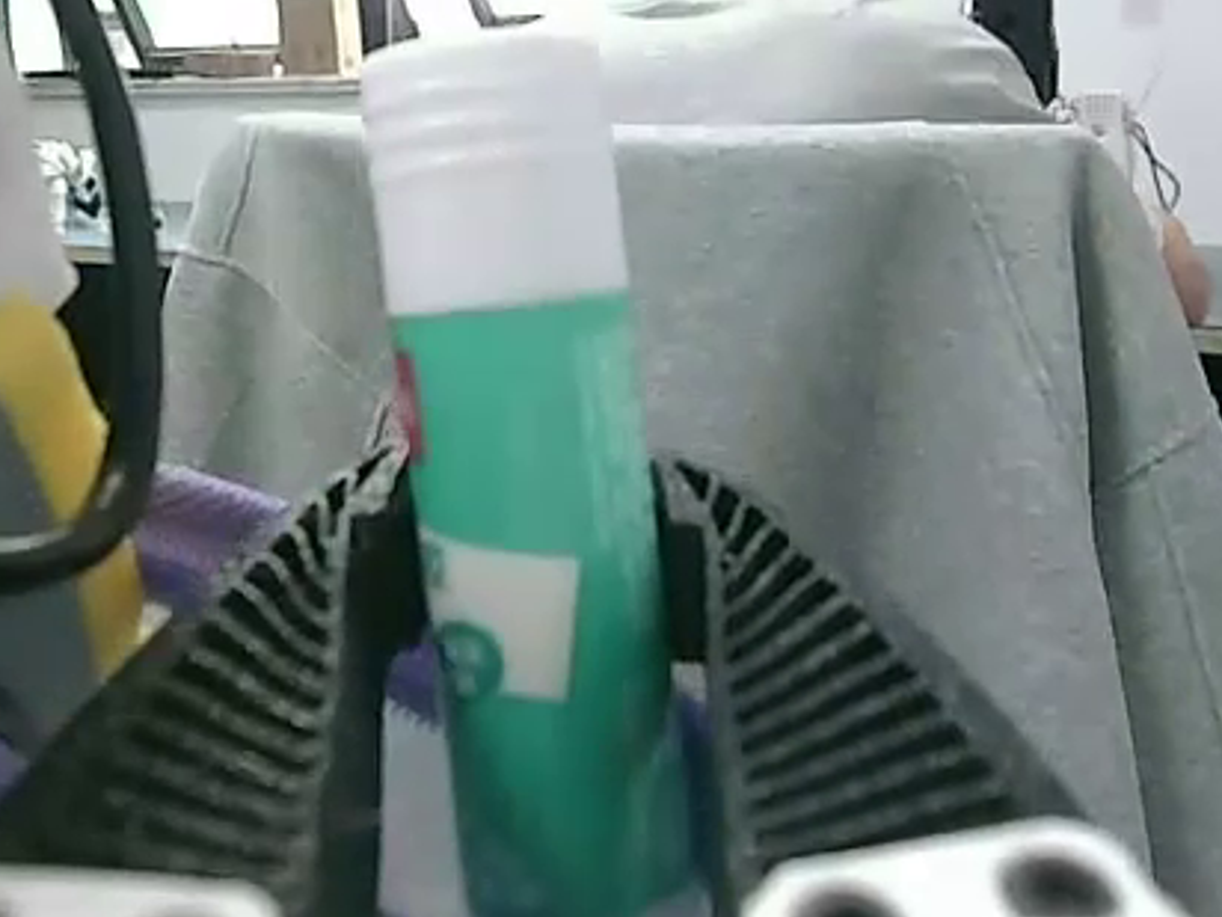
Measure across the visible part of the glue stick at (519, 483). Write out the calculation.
Actual size ≈ 2.0 cm
Endpoints: (414, 496), (647, 469)
Size in pixels = √((647 - 414)² + (496 - 469)²) = 235 px
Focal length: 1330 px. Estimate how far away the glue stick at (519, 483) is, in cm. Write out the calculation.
Distance from the camera = focal length · actual size / size in pixels = 1330 · 2.0 / 235 = 11.3 cm
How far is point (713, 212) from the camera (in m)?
0.580
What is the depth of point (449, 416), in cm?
11.4
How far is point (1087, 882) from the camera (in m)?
0.079
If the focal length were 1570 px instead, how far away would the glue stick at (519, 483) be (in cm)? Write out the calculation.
Distance from the camera = focal length · actual size / size in pixels = 1570 · 2.0 / 235 = 13.4 cm
